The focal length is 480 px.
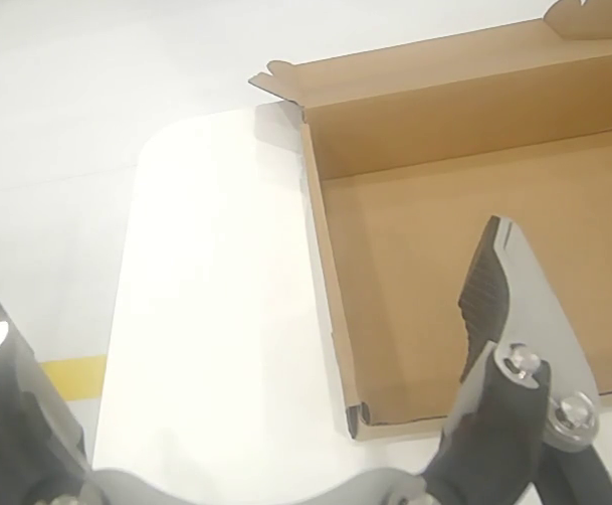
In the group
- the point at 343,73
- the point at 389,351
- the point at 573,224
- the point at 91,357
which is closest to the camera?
the point at 389,351

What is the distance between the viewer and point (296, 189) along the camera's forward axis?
422 millimetres

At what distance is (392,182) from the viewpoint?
1.321 ft

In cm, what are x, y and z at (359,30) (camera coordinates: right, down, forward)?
(20.2, -82.0, 173.6)

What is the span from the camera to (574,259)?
34.7 centimetres

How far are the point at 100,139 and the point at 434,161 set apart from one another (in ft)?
4.82

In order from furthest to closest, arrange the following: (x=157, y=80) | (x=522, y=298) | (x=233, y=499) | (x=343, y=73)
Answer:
(x=157, y=80) → (x=343, y=73) → (x=233, y=499) → (x=522, y=298)

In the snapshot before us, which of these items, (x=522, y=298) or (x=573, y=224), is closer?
(x=522, y=298)

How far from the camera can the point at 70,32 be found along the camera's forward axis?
6.609 ft

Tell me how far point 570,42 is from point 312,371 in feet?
1.08

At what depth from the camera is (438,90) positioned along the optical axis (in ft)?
1.20

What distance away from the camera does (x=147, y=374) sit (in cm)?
34.3

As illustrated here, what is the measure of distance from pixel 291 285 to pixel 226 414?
10.3 cm

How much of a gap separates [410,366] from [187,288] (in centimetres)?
17.4

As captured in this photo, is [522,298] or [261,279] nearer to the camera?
[522,298]

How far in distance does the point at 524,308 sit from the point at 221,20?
6.854 ft

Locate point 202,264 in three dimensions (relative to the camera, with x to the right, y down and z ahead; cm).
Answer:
(-8.4, 0.9, 38.9)

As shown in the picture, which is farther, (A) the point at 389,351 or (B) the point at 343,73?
(B) the point at 343,73

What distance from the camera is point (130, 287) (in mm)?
382

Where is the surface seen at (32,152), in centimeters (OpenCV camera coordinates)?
(-97.1, -35.0, 158.9)

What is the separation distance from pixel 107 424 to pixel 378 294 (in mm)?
208

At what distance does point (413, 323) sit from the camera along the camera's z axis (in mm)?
335

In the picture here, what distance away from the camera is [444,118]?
382 mm
